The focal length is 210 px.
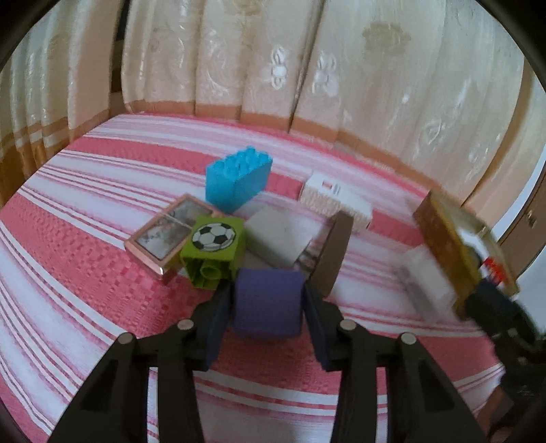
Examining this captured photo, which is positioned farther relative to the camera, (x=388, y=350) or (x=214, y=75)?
(x=214, y=75)

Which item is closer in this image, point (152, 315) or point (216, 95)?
point (152, 315)

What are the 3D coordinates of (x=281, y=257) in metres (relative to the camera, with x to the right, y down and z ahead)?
(0.010, 0.017, 0.145)

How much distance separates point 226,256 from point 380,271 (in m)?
0.154

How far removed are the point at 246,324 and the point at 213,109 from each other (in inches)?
15.28

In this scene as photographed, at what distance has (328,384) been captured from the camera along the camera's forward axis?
104 mm

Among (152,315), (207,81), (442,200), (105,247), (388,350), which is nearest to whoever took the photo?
(388,350)

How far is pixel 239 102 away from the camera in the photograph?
33.5 centimetres

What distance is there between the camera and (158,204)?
0.581 feet

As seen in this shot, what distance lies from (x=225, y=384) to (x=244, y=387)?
0.011m

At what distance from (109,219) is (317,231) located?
199 mm

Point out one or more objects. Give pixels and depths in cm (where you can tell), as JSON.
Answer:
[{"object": "green football block", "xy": [213, 247], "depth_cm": 11.4}, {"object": "purple block", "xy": [268, 303], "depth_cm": 11.0}, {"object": "white ribbed box", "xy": [336, 201], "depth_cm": 19.7}, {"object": "brown harmonica", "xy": [336, 252], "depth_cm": 15.2}, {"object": "blue brick", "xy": [239, 181], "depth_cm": 16.8}, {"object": "gold tray", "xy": [454, 245]}]

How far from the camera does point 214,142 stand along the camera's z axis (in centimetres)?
28.5

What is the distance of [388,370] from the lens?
0.059 m

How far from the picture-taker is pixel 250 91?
311 millimetres

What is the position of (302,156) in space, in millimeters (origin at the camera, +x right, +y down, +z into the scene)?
(56, -121, 312)

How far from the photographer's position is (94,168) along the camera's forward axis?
19.3cm

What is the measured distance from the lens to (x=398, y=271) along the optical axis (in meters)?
0.180
